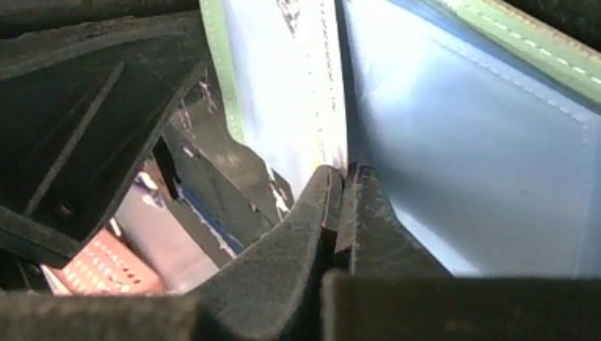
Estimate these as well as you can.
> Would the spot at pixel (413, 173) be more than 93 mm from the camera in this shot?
Yes.
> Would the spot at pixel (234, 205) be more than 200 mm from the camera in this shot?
Yes.
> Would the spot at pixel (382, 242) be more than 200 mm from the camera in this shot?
No.
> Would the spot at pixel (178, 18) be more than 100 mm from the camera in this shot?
Yes.
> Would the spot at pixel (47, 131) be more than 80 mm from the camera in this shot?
Yes.
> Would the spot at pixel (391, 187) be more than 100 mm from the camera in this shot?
Yes.
